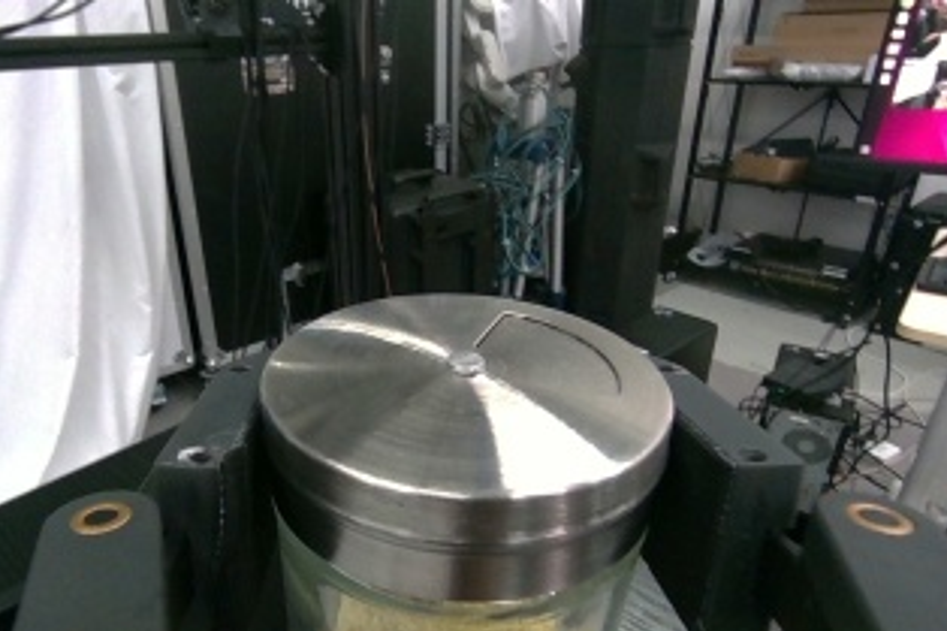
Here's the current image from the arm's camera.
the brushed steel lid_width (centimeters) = 5
